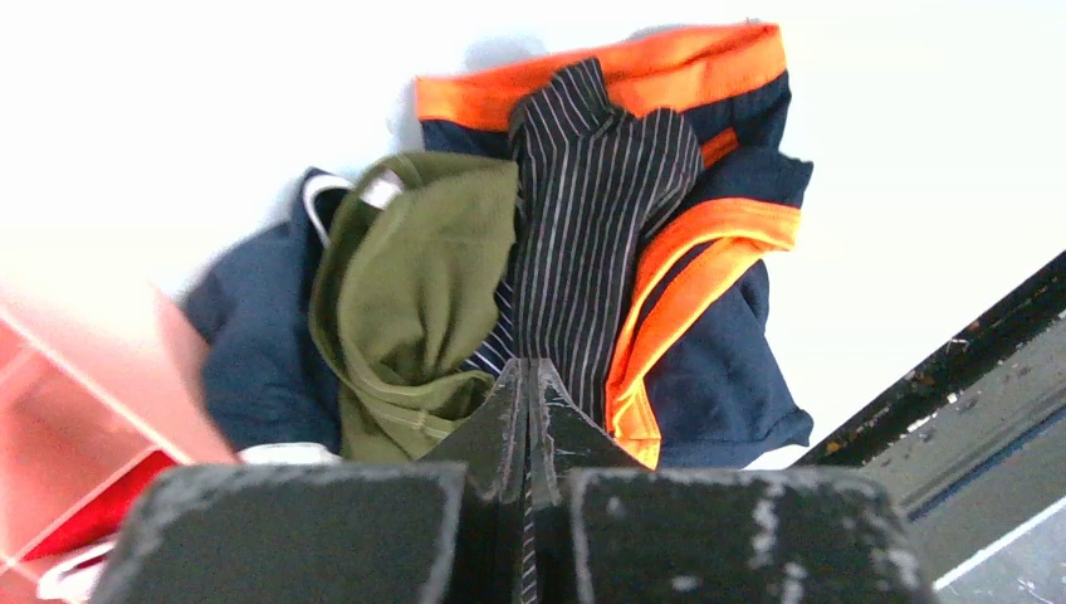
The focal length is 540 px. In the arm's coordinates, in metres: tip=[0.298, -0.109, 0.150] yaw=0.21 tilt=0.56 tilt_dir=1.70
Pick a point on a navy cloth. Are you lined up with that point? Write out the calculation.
Navy cloth: at (268, 376)
Going straight down, the gripper lands at: (523, 283)
Gap right in the image: about -0.122 m
Gap up in the image: about -0.047 m
Image right, in the arm's axes = (cos(yaw), sin(yaw)) = (cos(0.21), sin(0.21)) = (0.978, 0.208)
Image up, in the arm's axes = (-sin(yaw), cos(yaw)) = (-0.208, 0.978)
Move = gap right * image right + gap up * image up = -0.122 * (0.978, 0.208) + (-0.047) * (-0.208, 0.978) = (-0.110, -0.071) m
Target = tip + move = (0.298, -0.109) + (-0.110, -0.071) = (0.188, -0.180) m
Length of the move = sqrt((-0.110)^2 + (-0.071)^2) = 0.131 m
Lined up (within 0.02 m)? 0.131 >= 0.02, so no
